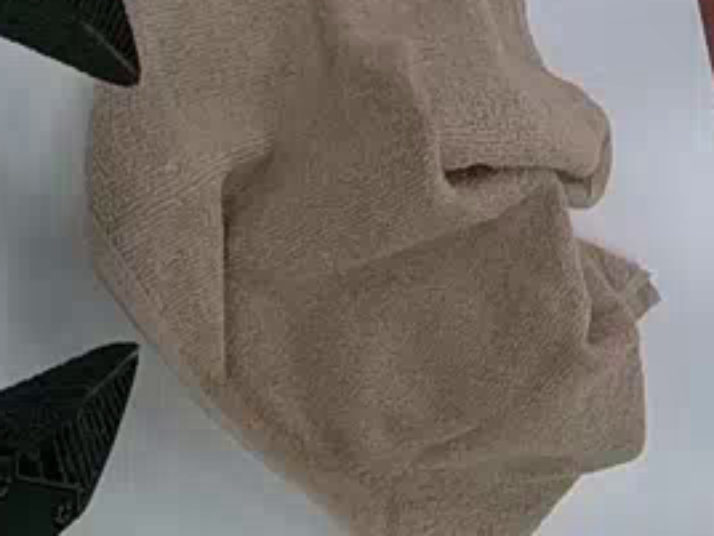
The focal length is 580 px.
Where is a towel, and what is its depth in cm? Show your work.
Location: (350, 156)
Edges: (91, 216), (568, 216)
Span in pixels = 568 - 91 = 477 px
Actual span: about 22.8 cm
Distance = focal length * actual span / span in pixels = 580 * 22.8 / 477 = 27.7 cm
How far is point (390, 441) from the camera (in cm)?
27.1
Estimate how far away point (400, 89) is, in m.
0.26
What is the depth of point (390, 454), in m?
0.27
